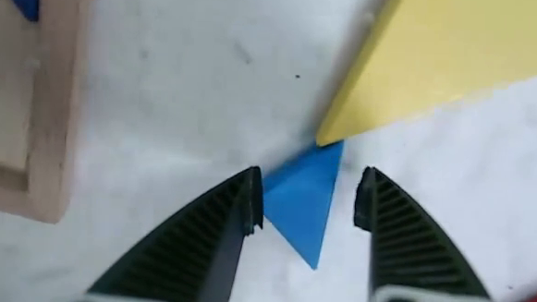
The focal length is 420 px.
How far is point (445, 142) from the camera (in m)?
0.12
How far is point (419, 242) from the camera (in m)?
0.09
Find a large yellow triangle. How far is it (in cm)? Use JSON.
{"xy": [457, 18], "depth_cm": 9.6}
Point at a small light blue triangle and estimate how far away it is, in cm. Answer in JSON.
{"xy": [301, 199], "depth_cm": 11.9}
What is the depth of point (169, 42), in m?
0.11
